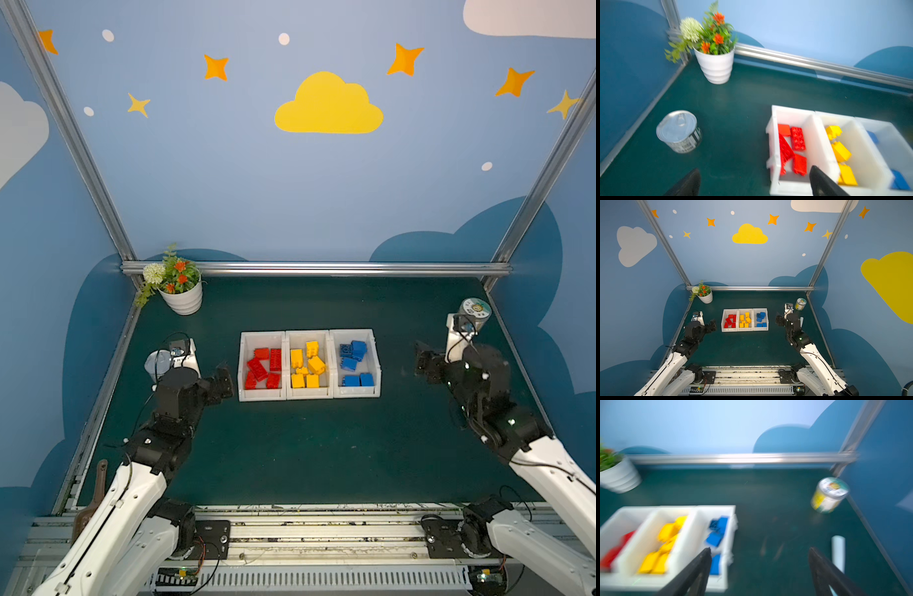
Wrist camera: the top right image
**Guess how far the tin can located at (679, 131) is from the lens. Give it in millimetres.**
223

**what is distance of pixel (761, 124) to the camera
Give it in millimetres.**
330

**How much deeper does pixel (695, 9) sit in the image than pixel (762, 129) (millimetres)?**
65

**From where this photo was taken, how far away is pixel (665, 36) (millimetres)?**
381

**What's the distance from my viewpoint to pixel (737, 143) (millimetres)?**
288

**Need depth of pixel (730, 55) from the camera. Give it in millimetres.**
352

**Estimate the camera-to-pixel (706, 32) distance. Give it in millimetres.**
315

